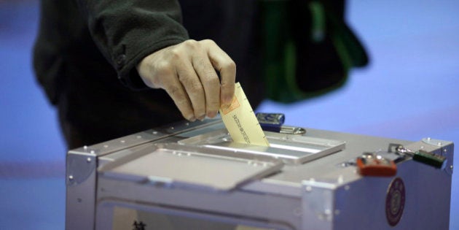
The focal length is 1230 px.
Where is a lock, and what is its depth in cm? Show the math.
Location: (420, 156)
Edges: (389, 147), (445, 163)
Apparent size = √((445 − 389)² + (163 − 147)²) = 58 px
True size ≈ 6.4 cm
Depth = focal length × true size / apparent size = 1230 × 6.4 / 58 = 135.7 cm
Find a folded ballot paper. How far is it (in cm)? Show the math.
Location: (242, 120)
Edges: (236, 82), (255, 144)
Apparent size = √((255 − 236)² + (144 − 82)²) = 65 px
True size ≈ 7.5 cm
Depth = focal length × true size / apparent size = 1230 × 7.5 / 65 = 141.9 cm
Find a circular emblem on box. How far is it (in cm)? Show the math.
Location: (395, 201)
Edges: (392, 225), (398, 177)
Apparent size = √((398 − 392)² + (225 − 177)²) = 48 px
True size ≈ 5.2 cm
Depth = focal length × true size / apparent size = 1230 × 5.2 / 48 = 133.2 cm
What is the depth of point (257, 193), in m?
1.241
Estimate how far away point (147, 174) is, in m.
1.263
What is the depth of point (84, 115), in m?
1.800
